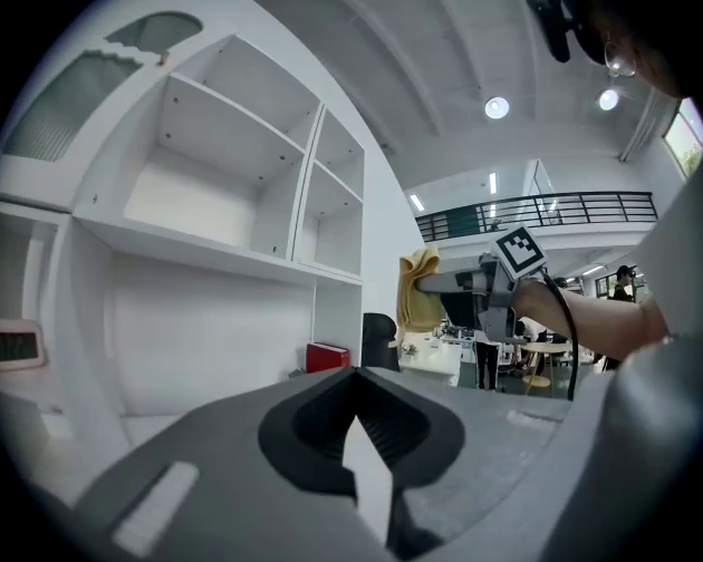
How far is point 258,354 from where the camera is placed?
50.5 cm

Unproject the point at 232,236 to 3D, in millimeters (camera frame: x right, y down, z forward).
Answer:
(-370, -139, 454)

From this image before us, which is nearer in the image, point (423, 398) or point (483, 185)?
point (423, 398)

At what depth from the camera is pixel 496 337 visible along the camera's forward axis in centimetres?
18.1

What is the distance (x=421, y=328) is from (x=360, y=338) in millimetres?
336

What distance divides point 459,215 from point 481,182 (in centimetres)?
112.9

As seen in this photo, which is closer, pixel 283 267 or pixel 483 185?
pixel 283 267

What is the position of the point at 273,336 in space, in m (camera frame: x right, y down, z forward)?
(-0.280, 0.199, 0.560)

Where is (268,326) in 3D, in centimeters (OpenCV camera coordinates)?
(-29.2, 15.8, 54.5)

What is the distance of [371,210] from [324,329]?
868 millimetres

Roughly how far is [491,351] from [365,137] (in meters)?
2.59

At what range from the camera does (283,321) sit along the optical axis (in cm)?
59.7

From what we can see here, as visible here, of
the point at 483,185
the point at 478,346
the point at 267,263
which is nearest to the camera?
the point at 267,263

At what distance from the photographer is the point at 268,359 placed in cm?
53.1

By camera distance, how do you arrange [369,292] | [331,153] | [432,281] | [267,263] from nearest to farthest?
[432,281], [267,263], [331,153], [369,292]

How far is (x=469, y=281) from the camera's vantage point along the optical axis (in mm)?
211

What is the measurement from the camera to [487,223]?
3.24 meters

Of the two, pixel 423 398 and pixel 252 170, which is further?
pixel 252 170

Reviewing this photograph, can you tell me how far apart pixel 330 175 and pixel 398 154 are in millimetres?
4208

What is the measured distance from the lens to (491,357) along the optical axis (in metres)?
1.55

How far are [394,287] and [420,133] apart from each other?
3793 mm

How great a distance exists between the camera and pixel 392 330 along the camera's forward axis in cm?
104.3

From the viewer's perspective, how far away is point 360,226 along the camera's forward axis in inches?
23.90
